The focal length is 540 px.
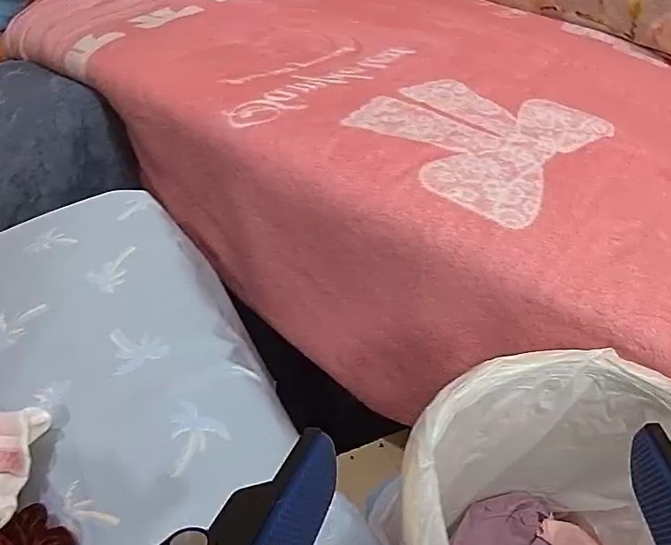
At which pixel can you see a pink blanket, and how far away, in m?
(562, 210), 0.422 m

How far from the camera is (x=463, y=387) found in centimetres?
31.9

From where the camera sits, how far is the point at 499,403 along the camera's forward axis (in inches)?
13.74

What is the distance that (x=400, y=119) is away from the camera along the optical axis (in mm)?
515

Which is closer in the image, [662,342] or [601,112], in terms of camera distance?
[662,342]

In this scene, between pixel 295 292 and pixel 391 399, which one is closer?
pixel 391 399

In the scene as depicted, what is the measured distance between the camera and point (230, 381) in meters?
0.346

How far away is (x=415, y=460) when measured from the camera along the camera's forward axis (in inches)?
11.09

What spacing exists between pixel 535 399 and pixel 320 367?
0.262 meters

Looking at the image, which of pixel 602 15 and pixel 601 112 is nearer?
pixel 601 112

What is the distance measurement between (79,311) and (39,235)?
0.121 metres

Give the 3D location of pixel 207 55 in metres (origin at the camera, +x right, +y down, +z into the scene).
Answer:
(-0.173, -0.267, 0.632)

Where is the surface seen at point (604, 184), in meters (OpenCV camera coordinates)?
(0.246, -0.085, 0.455)

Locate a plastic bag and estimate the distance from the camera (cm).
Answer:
(438, 448), 30.4 cm

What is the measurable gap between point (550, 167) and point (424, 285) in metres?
0.173

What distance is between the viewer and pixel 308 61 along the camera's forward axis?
62.1 centimetres

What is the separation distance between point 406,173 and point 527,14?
0.627 metres

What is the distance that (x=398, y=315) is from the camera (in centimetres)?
45.9

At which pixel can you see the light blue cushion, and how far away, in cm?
[77,316], 38.2 cm

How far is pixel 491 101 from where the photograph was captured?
56.4 centimetres
